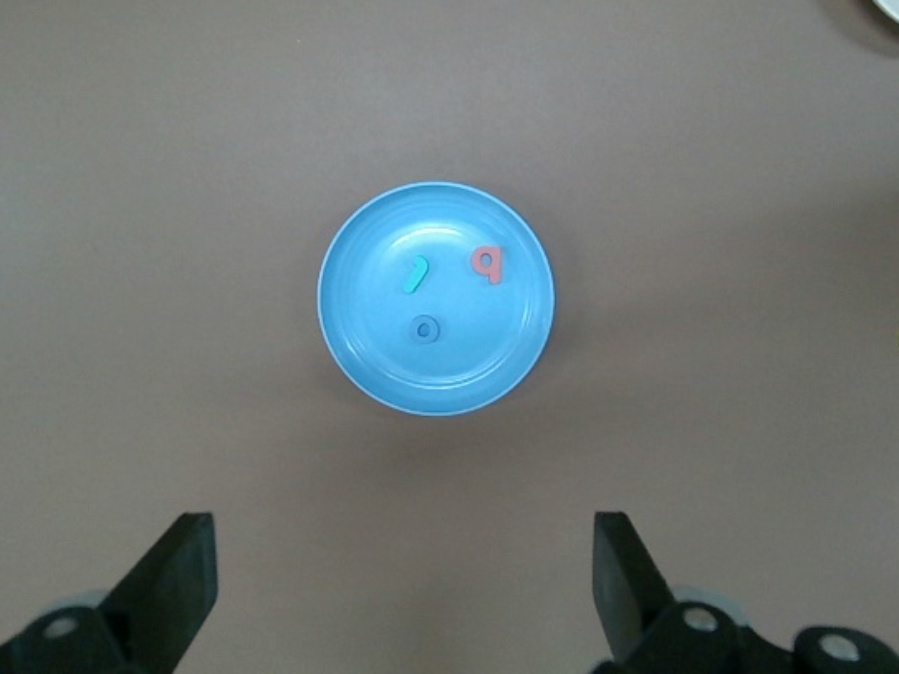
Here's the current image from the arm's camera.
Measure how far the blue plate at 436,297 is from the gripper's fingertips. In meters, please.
The Euclidean distance from the gripper fingertips to the blue plate at 436,297 is 0.390 m.
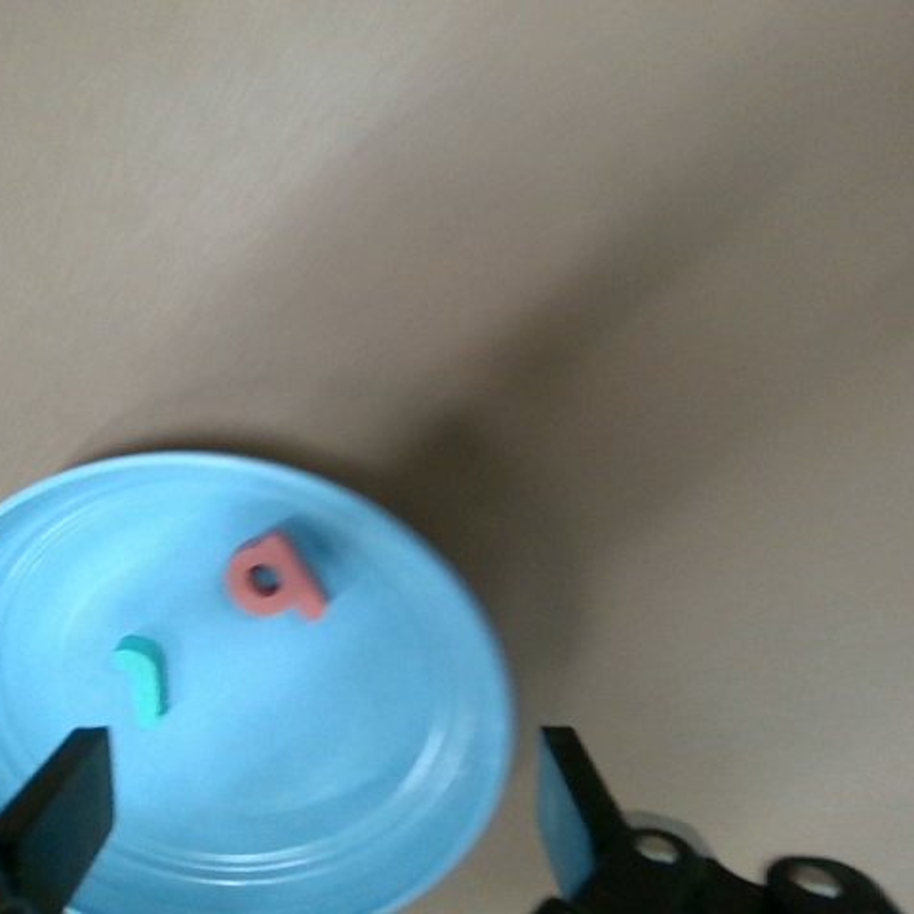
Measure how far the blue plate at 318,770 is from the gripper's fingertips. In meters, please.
The Euclidean distance from the gripper fingertips to the blue plate at 318,770 is 0.104 m.
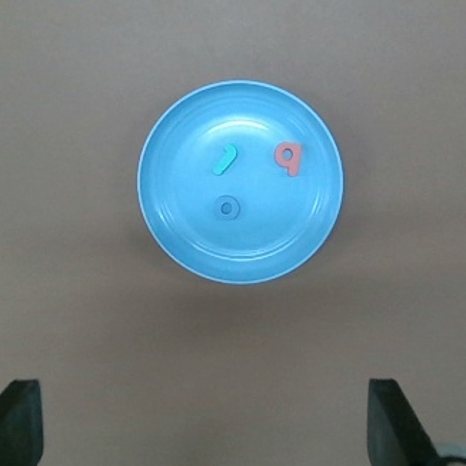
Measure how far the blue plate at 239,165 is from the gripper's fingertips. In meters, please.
The Euclidean distance from the gripper fingertips to the blue plate at 239,165 is 0.390 m.
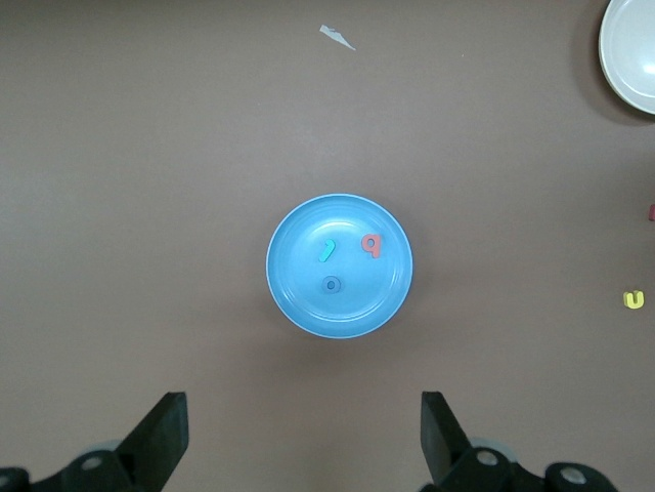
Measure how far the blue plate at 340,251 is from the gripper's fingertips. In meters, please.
The Euclidean distance from the gripper fingertips to the blue plate at 340,251 is 0.390 m.
